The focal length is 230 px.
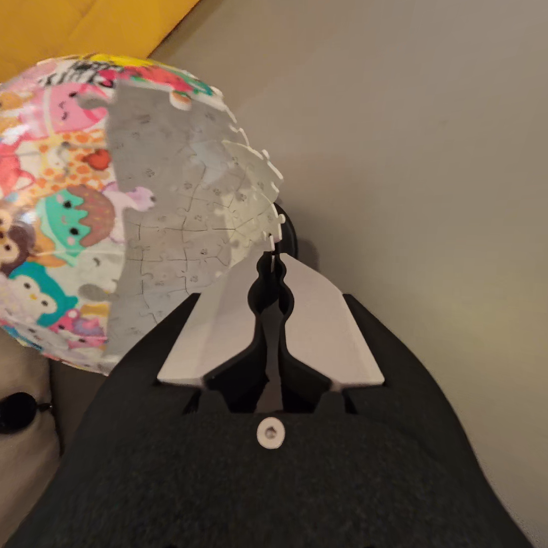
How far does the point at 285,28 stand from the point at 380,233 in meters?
0.17

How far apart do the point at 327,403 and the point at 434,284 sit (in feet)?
0.35

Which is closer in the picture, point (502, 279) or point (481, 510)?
point (481, 510)

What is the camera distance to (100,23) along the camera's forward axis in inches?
7.56

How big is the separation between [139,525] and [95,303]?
43 millimetres

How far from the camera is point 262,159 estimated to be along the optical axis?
110 millimetres

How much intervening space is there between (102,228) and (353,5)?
219mm

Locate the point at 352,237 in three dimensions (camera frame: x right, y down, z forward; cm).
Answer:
(5.1, -2.3, 14.7)

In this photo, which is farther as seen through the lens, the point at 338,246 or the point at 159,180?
the point at 338,246

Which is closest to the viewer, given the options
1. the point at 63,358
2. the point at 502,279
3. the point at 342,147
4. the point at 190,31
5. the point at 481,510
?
the point at 481,510

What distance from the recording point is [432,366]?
127 millimetres

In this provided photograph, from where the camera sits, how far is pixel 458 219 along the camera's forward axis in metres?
0.13

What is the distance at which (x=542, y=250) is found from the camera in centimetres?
11.2

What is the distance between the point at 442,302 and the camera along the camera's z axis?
0.417 feet

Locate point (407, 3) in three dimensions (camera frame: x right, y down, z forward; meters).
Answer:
(0.083, -0.167, 0.141)

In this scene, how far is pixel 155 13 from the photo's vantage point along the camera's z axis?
20.1cm

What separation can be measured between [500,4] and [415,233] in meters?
0.13

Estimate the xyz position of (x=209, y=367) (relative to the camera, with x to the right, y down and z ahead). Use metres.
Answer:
(-0.018, 0.027, 0.066)

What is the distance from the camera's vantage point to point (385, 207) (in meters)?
0.14

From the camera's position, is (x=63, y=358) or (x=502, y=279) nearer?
(x=63, y=358)

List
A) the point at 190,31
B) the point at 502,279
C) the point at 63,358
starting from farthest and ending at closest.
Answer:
the point at 190,31
the point at 502,279
the point at 63,358

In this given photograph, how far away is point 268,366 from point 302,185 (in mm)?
130

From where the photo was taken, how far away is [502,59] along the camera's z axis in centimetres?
12.2
